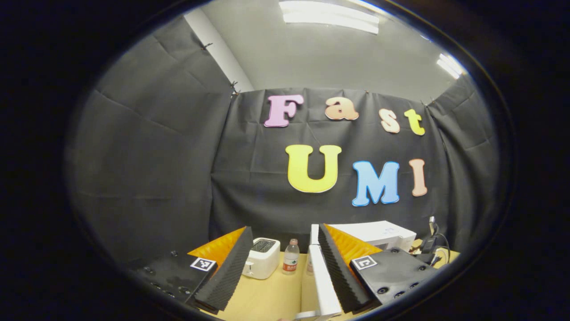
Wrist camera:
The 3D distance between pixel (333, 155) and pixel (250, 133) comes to 612 mm.
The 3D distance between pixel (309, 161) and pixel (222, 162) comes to 586 mm.
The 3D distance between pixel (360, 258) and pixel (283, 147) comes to 899 mm.
